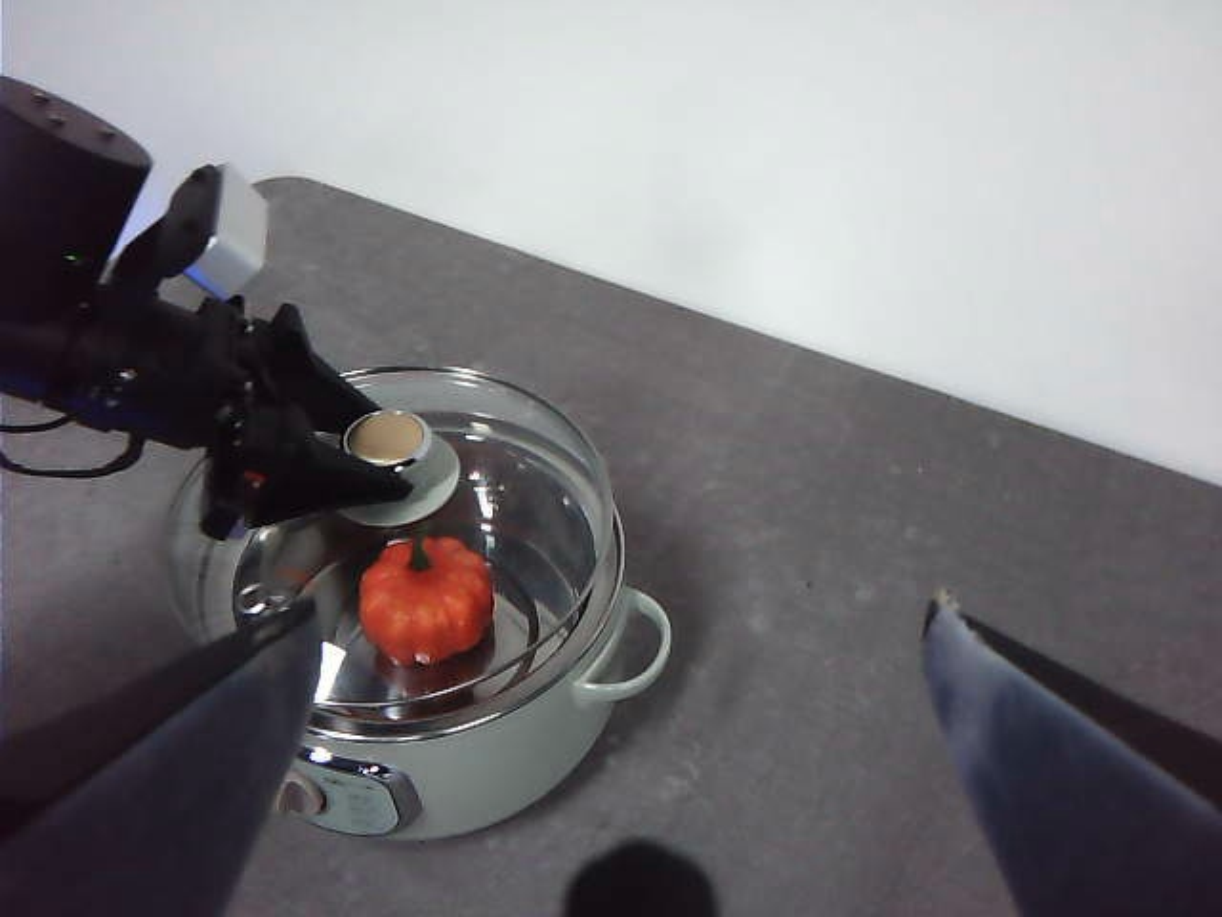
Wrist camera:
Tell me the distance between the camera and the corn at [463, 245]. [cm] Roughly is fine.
can't see any corn
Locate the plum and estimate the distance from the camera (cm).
plum not found
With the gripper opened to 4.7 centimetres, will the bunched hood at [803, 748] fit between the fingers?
no bunched hood in this image
What does the pumpkin at [430, 597] measure across, in cm? Roughly is fine.
8
